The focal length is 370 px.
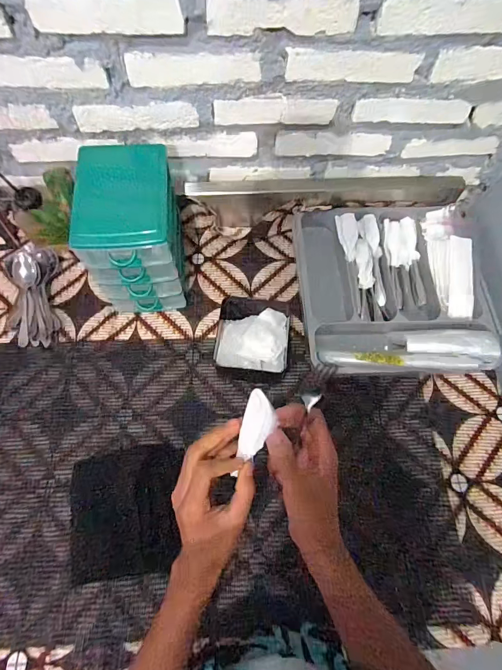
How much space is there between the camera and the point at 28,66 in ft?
1.683

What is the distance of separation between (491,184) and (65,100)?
31.59 inches

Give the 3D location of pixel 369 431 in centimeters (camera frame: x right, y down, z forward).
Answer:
(20.1, 16.3, 62.5)

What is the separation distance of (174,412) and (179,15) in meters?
0.559

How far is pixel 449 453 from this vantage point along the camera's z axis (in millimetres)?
601

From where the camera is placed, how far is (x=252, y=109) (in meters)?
0.586

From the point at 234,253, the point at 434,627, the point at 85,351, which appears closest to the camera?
the point at 434,627

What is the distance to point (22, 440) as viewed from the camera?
60.3cm

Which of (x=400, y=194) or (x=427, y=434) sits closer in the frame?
(x=427, y=434)

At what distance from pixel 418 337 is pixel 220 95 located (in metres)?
0.490

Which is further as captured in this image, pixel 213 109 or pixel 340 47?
pixel 213 109

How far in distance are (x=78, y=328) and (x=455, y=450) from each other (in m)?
0.691

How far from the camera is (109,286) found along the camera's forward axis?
66.9 cm

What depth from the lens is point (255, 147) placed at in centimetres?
65.8

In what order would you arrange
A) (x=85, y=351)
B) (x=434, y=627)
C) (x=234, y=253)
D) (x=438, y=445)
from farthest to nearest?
(x=234, y=253) → (x=85, y=351) → (x=438, y=445) → (x=434, y=627)

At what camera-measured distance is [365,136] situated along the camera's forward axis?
642 millimetres

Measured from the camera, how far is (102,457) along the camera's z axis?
58.6cm

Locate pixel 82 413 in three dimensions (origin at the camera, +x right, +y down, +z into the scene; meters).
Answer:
(-0.283, 0.132, 0.619)

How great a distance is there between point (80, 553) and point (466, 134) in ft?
3.033

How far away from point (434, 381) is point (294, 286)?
308 millimetres

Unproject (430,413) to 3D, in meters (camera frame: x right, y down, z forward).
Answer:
(0.304, 0.133, 0.625)

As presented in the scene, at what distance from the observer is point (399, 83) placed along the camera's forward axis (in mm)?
564
